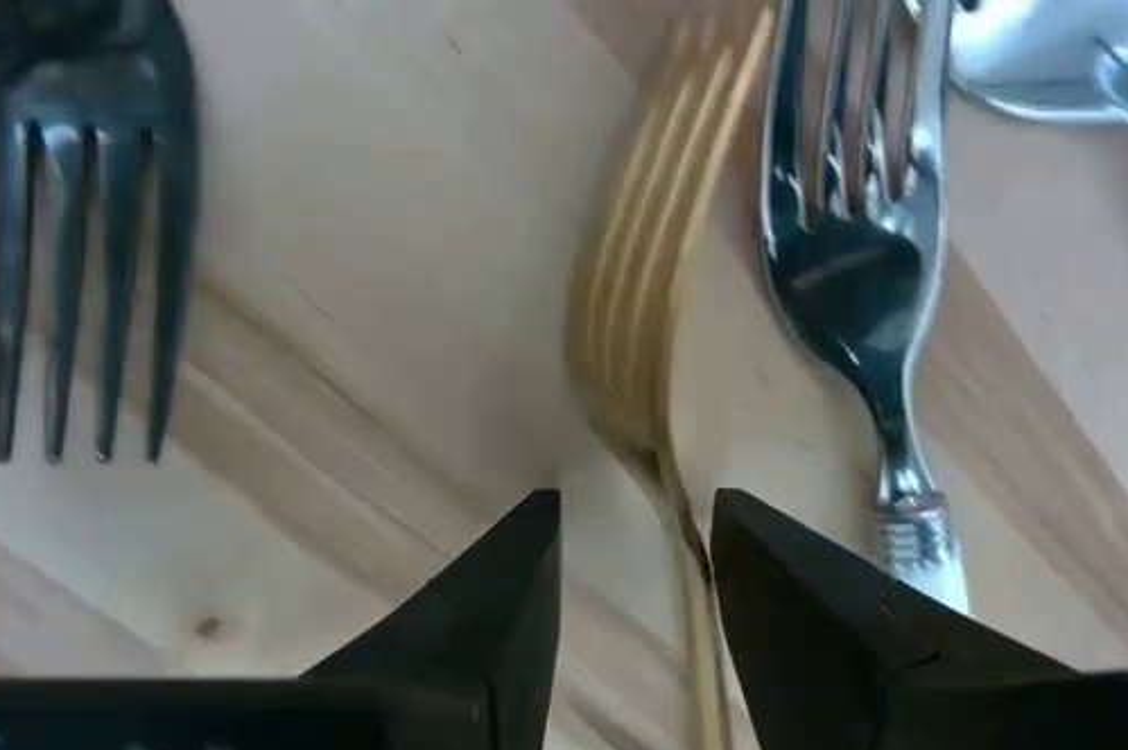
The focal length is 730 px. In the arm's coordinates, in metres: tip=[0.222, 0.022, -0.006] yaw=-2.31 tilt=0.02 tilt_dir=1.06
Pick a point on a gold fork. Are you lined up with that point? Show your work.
Gold fork: at (645, 339)
Going straight down, the gripper lands at: (657, 514)
Gap right in the picture ≈ -0.002 m
Gap up in the picture ≈ 0.029 m
Picture right, in the arm's axes = (cos(yaw), sin(yaw)) = (cos(-2.31), sin(-2.31)) = (-0.674, -0.739)
Picture up, in the arm's axes = (-sin(yaw), cos(yaw)) = (0.739, -0.674)
Move = gap right × picture right + gap up × picture up = -0.002 × (-0.674, -0.739) + 0.029 × (0.739, -0.674) = (0.023, -0.018) m
Target = tip + move = (0.222, 0.022) + (0.023, -0.018) = (0.245, 0.004) m
Length of the move = √(0.023² + (-0.018)²) = 0.029 m
Lined up (within 0.02 m)? 0.029 ≥ 0.02, so no
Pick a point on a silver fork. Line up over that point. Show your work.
Silver fork: at (853, 251)
Going straight down, the gripper lands at: (657, 514)
Gap right in the picture ≈ 0.024 m
Gap up in the picture ≈ 0.040 m
Picture right, in the arm's axes = (cos(yaw), sin(yaw)) = (cos(-2.31), sin(-2.31)) = (-0.674, -0.739)
Picture up, in the arm's axes = (-sin(yaw), cos(yaw)) = (0.739, -0.674)
Move = gap right × picture right + gap up × picture up = 0.024 × (-0.674, -0.739) + 0.040 × (0.739, -0.674) = (0.013, -0.045) m
Target = tip + move = (0.222, 0.022) + (0.013, -0.045) = (0.235, -0.023) m
Length of the move = √(0.013² + (-0.045)²) = 0.047 m
Lined up before the move (within 0.02 m)? 0.047 ≥ 0.02, so no
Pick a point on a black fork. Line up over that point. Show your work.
Black fork: at (80, 206)
Going straight down, the gripper lands at: (657, 514)
Gap right in the picture ≈ -0.077 m
Gap up in the picture ≈ 0.046 m
Picture right, in the arm's axes = (cos(yaw), sin(yaw)) = (cos(-2.31), sin(-2.31)) = (-0.674, -0.739)
Picture up, in the arm's axes = (-sin(yaw), cos(yaw)) = (0.739, -0.674)
Move = gap right × picture right + gap up × picture up = -0.077 × (-0.674, -0.739) + 0.046 × (0.739, -0.674) = (0.086, 0.026) m
Target = tip + move = (0.222, 0.022) + (0.086, 0.026) = (0.308, 0.048) m
Length of the move = √(0.086² + 0.026²) = 0.090 m
Lined up before the move (within 0.02 m)? 0.090 ≥ 0.02, so no
